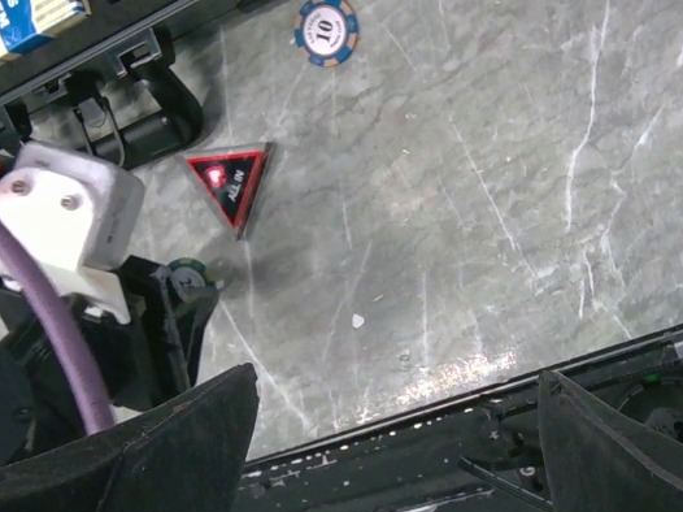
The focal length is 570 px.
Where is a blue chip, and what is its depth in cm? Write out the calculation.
Position in the image: (325, 30)
Edge pixels: (294, 33), (359, 33)
Apparent size = 359 − 294 = 65 px
True size ≈ 4.1 cm
Distance = focal length × true size ÷ apparent size = 570 × 4.1 ÷ 65 = 36.0 cm
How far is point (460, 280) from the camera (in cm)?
36.1
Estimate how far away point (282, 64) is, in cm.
35.2
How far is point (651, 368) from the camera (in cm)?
34.2
